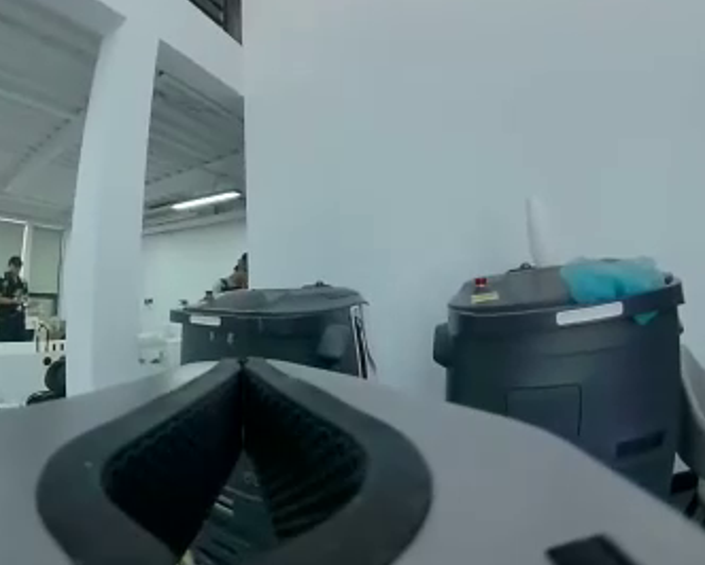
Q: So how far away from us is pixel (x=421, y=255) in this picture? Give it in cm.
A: 149.7 cm
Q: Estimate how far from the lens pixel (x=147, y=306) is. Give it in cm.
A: 520.2 cm
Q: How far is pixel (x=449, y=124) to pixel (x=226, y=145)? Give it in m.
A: 2.441 m
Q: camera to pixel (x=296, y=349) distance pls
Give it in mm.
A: 874 mm
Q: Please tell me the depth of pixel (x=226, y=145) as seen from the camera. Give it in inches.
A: 116.2 in
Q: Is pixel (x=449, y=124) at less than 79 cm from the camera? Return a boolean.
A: False
